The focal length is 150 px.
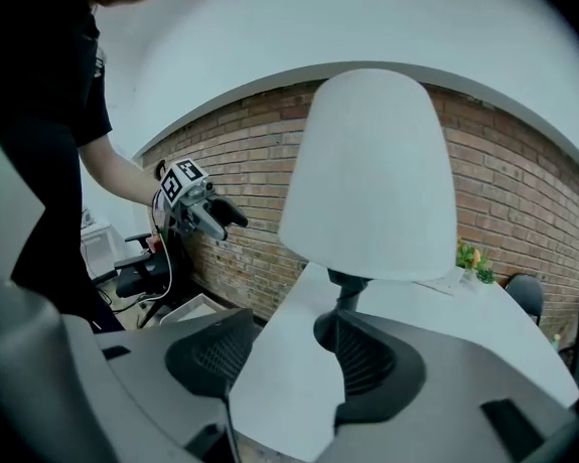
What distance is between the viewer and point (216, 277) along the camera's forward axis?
113.8cm

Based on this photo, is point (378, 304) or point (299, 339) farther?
point (378, 304)

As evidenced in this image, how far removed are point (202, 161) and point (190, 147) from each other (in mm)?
195

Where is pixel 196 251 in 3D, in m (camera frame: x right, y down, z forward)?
(-0.779, 0.161, 1.175)

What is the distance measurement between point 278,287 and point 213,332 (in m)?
0.857

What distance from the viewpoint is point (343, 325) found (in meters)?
0.076

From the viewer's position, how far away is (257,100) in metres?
0.621

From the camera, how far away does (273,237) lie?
2.575ft

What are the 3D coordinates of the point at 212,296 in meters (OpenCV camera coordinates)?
(-0.702, 0.588, 1.253)

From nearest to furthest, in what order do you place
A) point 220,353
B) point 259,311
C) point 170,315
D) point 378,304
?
point 220,353 → point 378,304 → point 170,315 → point 259,311

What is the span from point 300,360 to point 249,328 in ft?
0.637

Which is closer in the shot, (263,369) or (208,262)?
(263,369)

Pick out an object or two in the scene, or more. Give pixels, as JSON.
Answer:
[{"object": "swivel chair", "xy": [141, 273]}, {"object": "shade", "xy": [373, 172]}]

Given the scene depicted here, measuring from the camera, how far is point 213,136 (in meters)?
0.792

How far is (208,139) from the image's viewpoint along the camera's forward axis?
2.677 ft

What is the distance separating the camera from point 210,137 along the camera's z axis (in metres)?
0.806

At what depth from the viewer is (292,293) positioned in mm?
376

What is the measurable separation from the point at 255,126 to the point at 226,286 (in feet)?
3.617
